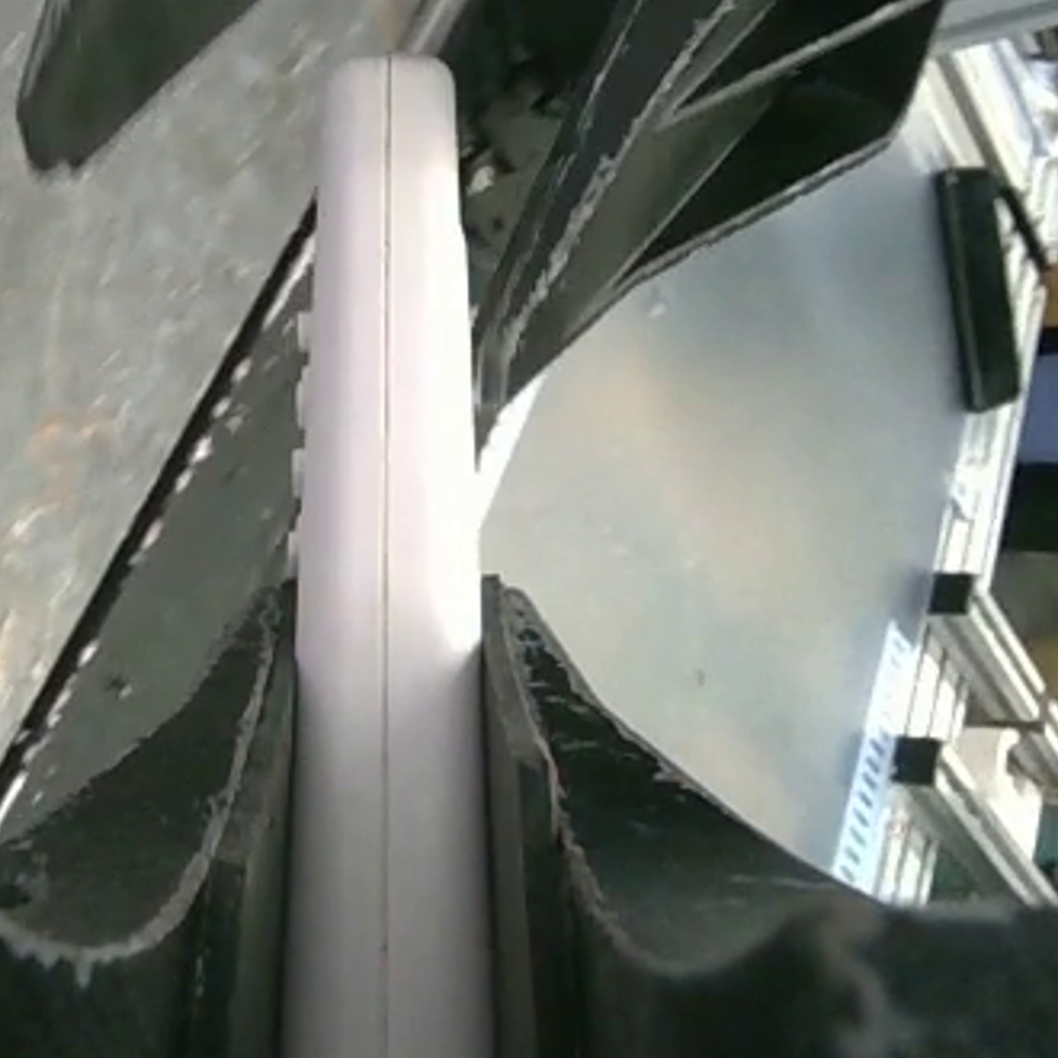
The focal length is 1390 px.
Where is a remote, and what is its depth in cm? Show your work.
Pixel: (386, 463)
Opposite edges: (296, 626), (479, 626)
Span in the image = 479 - 296 = 183 px
Actual span: about 1.6 cm
Depth = focal length * actual span / span in the image = 1390 * 1.6 / 183 = 12.2 cm
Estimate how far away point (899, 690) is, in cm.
81.5
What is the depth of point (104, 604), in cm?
41.1
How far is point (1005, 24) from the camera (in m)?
0.533
